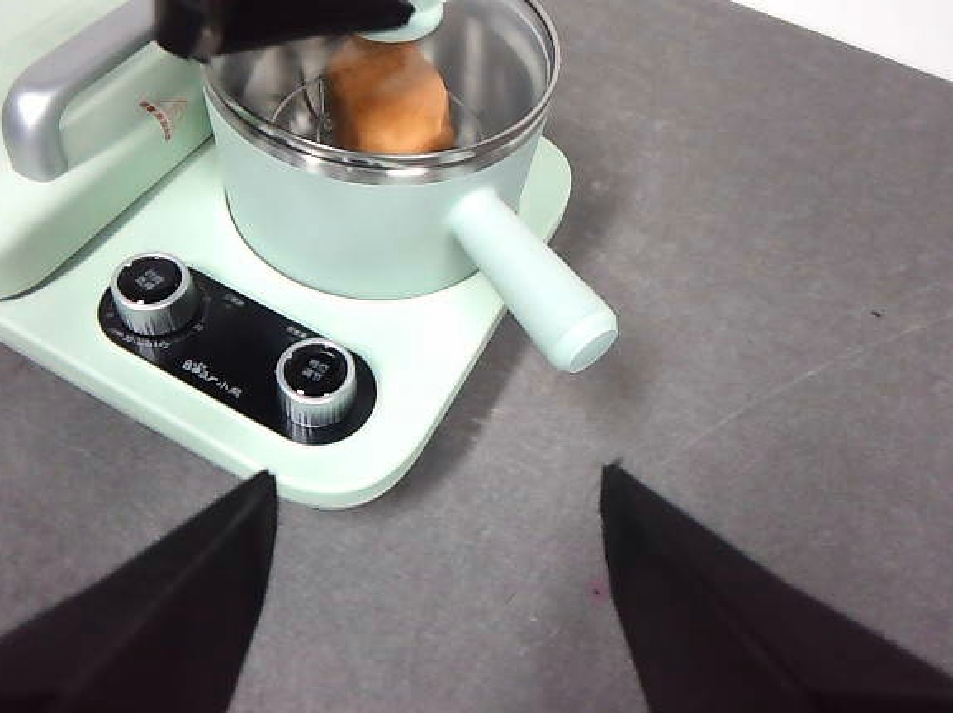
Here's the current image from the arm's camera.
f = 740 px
**how much do we translate the arm in the plane normal to the approach direction to target the orange-brown potato at (x=388, y=94)
Answer in a sentence.**
To aim the arm at the orange-brown potato at (x=388, y=94), jog it 0.022 meters to the left and 0.044 meters up.

**how far forward must the claw go to be level with the steamer at (x=344, y=218)
Answer in a sentence.**
Looking down the gripper's axis, the fingertips are behind the steamer at (x=344, y=218) by 0.200 meters.

**From fingertips to the lid at (x=507, y=37), what's the distance? Answer in a sentence.**
The lid at (x=507, y=37) sits 0.282 meters from the gripper's fingertips.

**how far left-right is the steamer at (x=344, y=218) relative to the hand
Answer in a sentence.**
The lateral offset of the steamer at (x=344, y=218) from the gripper fingertips is 0.040 meters to the left.

**How far past the fingertips, in the pointing direction, is the orange-brown potato at (x=388, y=94)? Answer in a sentence.**
Measured along the approach axis, the fingertips are short of the orange-brown potato at (x=388, y=94) by 0.232 meters.

